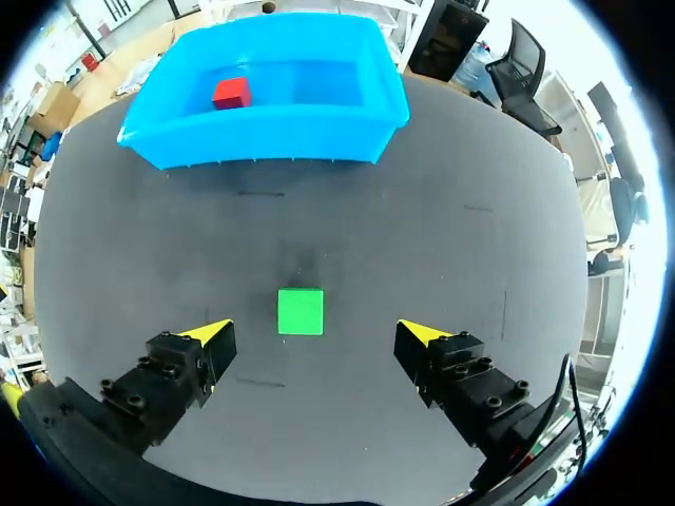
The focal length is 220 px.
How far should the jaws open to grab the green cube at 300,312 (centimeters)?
Maybe 2.9 centimeters.
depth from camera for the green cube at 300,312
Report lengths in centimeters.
Approximately 13.5 centimeters.
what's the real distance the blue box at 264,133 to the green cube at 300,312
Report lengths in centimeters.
It comes to 12.4 centimeters.
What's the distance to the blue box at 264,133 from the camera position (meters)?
It's roughly 0.138 meters from the lens.
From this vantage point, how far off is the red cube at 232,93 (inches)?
Around 6.0 inches.
